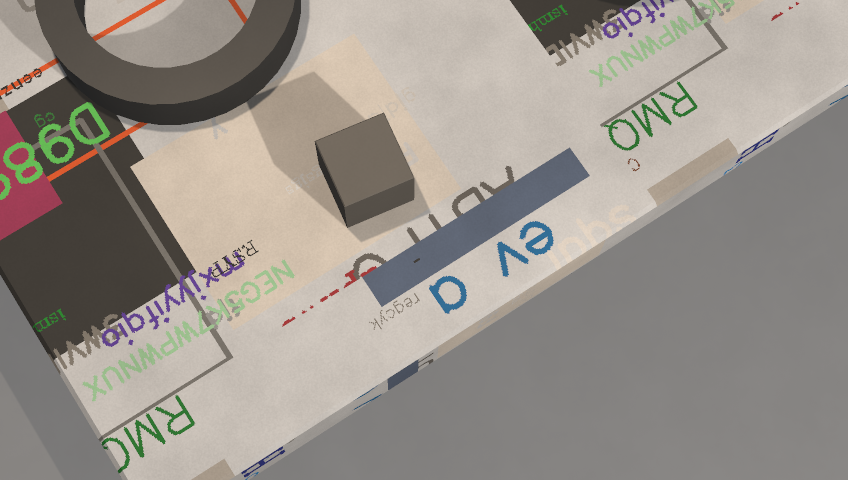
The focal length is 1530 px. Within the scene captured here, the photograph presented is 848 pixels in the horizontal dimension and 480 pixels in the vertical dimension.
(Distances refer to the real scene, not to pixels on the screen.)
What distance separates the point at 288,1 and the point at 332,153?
2.77 inches

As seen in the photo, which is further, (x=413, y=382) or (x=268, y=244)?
(x=413, y=382)

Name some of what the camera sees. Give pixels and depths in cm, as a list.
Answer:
- cube [365,170]: 59.8 cm

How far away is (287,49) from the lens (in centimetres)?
63.7

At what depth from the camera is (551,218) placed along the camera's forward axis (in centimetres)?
62.4

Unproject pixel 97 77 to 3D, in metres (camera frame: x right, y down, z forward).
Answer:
(-0.131, -0.065, 0.613)

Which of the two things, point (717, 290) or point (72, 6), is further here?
point (717, 290)

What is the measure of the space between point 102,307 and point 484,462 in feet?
2.958

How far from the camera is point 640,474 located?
1.472 meters

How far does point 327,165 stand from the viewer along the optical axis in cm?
59.8

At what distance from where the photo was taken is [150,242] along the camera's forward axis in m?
0.620

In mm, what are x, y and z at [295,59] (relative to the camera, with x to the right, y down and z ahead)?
(-54, -76, 642)

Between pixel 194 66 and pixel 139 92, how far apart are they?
0.024m

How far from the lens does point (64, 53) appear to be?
0.616 meters

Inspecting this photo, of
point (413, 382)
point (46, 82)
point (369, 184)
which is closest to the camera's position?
point (369, 184)

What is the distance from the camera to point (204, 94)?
24.09 inches

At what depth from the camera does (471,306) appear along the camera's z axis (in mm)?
614

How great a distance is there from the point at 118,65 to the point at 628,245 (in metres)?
0.980
